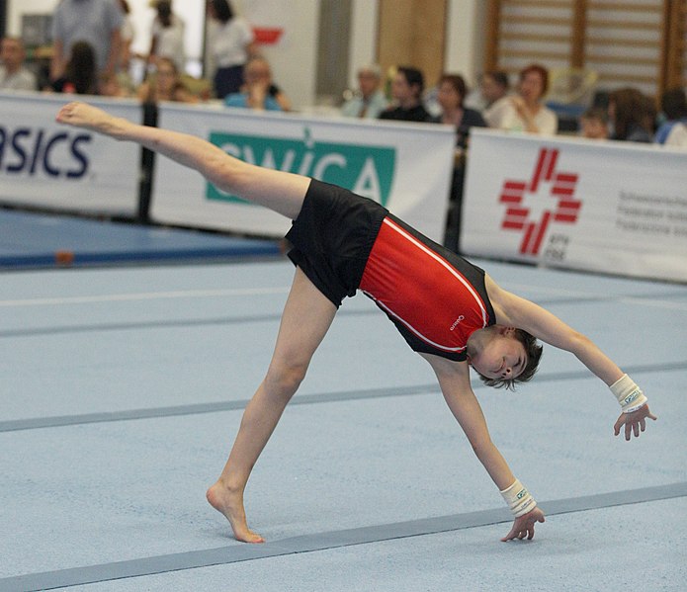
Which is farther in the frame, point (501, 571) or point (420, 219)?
point (420, 219)

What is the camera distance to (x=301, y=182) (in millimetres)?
6006

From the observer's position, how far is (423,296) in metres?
5.95

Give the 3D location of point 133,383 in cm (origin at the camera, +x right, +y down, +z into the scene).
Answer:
(-81, 34, 914)

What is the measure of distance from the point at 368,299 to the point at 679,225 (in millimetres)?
2145

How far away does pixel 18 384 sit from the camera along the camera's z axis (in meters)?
8.93

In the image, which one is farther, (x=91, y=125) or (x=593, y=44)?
(x=593, y=44)

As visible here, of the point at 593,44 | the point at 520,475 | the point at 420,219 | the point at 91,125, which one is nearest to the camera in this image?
the point at 91,125

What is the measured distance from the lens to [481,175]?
51.7ft

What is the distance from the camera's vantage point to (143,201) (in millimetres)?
17970

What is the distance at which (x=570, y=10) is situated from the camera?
2743 cm

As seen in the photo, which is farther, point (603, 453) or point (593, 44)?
point (593, 44)

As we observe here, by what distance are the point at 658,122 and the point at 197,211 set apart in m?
5.13

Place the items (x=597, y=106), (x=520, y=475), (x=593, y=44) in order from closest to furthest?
(x=520, y=475) < (x=597, y=106) < (x=593, y=44)

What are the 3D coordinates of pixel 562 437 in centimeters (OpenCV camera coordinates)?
(76, 49, 814)

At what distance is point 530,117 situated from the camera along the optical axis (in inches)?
690

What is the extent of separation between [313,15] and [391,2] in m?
0.94

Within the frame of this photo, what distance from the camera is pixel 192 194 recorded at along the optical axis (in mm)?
17324

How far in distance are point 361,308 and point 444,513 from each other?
21.4 feet

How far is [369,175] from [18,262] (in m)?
2.90

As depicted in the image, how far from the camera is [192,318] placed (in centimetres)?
1191

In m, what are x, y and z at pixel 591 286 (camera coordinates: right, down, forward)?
(1.54, -0.06, 14.61)

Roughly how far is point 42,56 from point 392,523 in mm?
21649
